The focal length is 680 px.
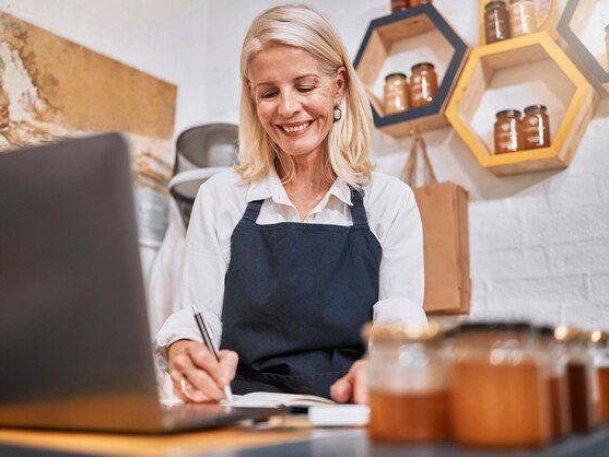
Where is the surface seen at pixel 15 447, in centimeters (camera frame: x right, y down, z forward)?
(-24, 19, 57)

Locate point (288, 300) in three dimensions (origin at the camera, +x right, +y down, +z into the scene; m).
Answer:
(-0.03, 0.15, 1.45)

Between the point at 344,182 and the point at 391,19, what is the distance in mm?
1250

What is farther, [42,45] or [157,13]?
[157,13]

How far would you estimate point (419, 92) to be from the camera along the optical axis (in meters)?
2.53

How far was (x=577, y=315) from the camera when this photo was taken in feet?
7.34

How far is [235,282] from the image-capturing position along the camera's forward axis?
59.1 inches

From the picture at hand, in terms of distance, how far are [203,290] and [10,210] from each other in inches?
34.9

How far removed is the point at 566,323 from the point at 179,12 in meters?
2.29

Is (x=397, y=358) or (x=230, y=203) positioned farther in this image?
(x=230, y=203)

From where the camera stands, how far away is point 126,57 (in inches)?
116

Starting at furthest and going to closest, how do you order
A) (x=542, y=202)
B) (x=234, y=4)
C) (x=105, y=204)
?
(x=234, y=4), (x=542, y=202), (x=105, y=204)

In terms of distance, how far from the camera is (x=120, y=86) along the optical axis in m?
2.88

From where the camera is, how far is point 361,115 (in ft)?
5.62

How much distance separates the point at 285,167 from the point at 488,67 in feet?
3.72

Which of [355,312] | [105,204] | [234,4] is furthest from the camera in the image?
[234,4]

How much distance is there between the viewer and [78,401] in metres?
0.63

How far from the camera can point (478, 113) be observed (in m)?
2.55

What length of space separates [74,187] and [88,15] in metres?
2.47

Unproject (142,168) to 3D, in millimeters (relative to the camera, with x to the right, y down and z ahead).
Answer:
(-695, -256, 2914)

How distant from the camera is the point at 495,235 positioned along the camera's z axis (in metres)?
2.43

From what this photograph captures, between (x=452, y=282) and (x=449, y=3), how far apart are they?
1.11 m

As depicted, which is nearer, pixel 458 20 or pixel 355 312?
pixel 355 312
